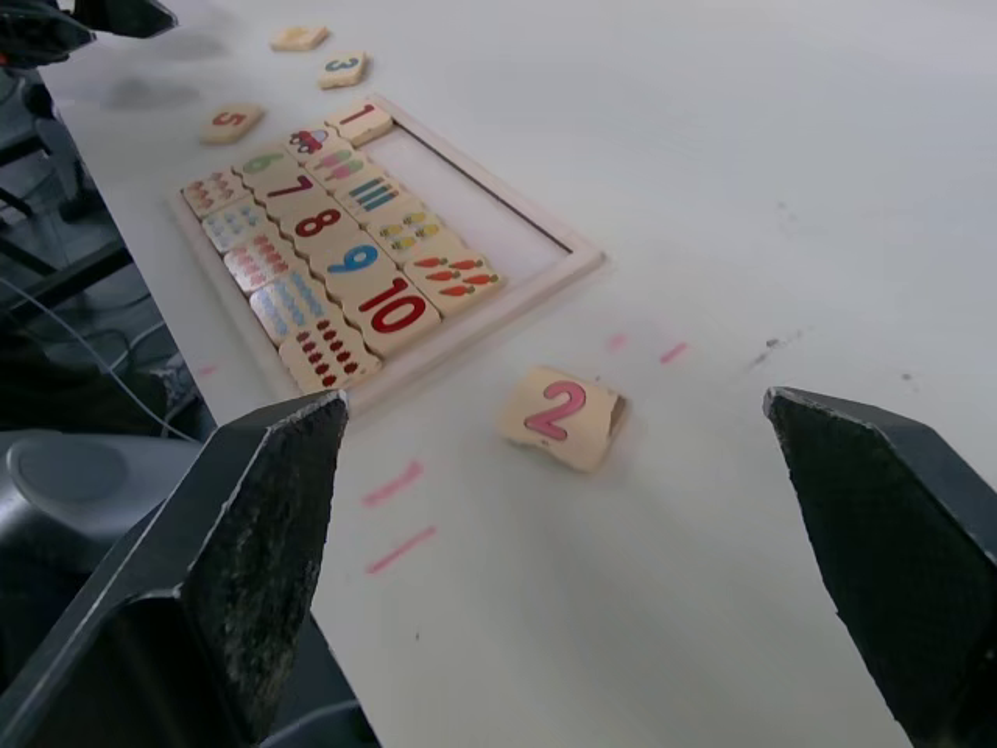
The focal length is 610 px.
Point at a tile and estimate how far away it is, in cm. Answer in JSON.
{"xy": [563, 413], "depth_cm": 19.0}
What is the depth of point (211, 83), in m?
0.40
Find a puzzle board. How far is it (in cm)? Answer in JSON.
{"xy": [527, 248], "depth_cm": 24.3}
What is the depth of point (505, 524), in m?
0.17
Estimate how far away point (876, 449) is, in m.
0.07
